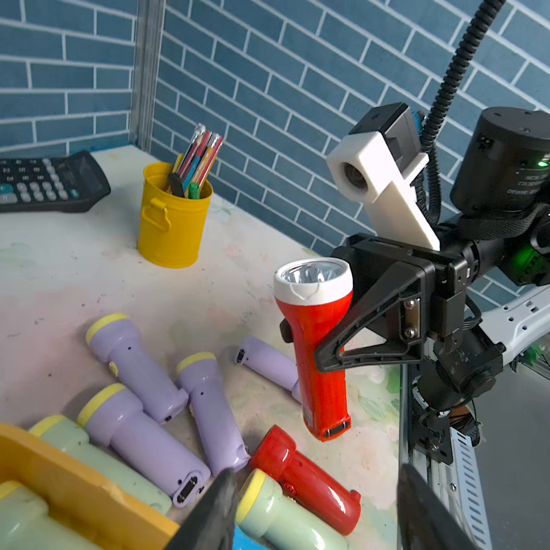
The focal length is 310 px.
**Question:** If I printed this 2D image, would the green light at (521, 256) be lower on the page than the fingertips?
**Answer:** no

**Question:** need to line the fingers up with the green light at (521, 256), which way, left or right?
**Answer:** right

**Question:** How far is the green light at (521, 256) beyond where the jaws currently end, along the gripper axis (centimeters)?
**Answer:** about 18.0 centimeters

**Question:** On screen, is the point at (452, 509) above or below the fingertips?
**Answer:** below

